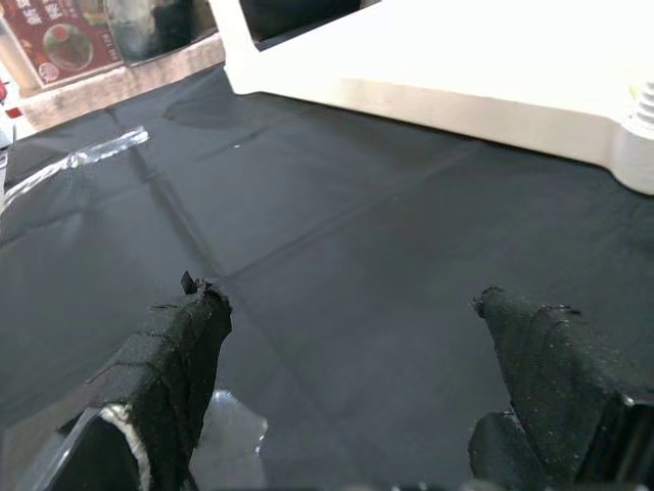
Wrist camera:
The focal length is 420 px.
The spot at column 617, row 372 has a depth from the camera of 2.5 in.
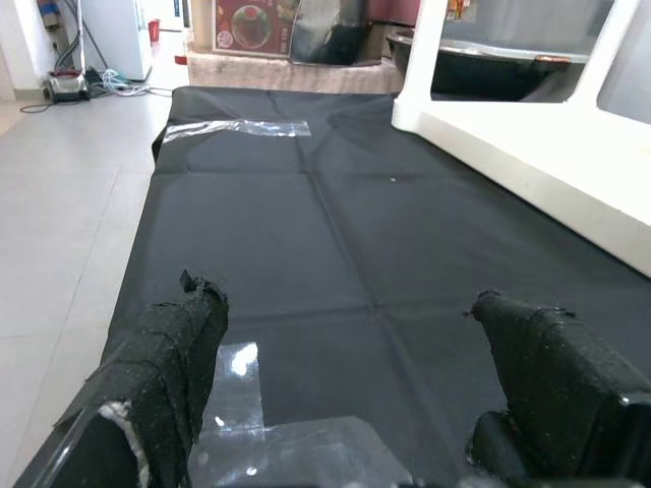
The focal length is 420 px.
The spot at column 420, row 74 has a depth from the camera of 21.4 in.
